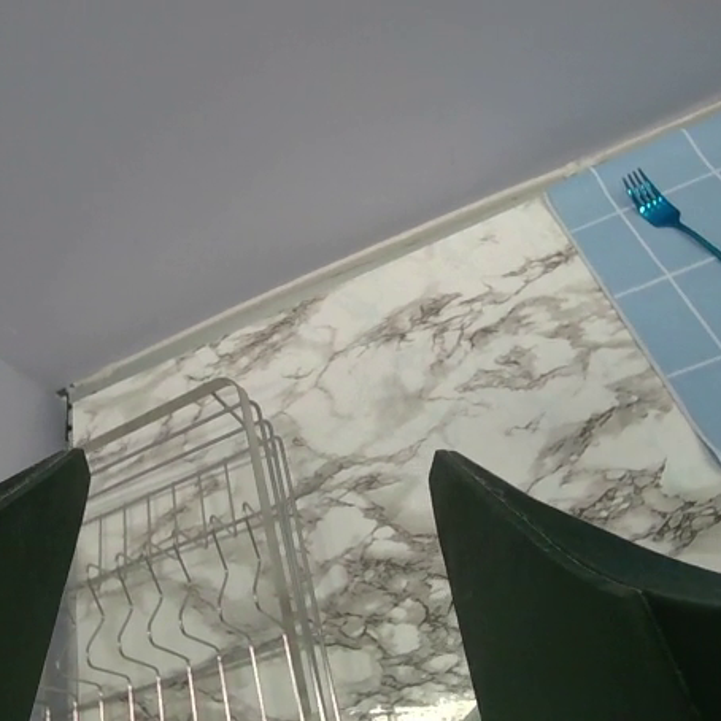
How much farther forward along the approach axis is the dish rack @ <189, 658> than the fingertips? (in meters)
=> 0.08 m
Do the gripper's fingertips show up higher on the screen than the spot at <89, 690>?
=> yes
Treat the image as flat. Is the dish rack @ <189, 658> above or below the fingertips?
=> below
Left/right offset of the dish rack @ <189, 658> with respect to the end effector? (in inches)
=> 3 in left
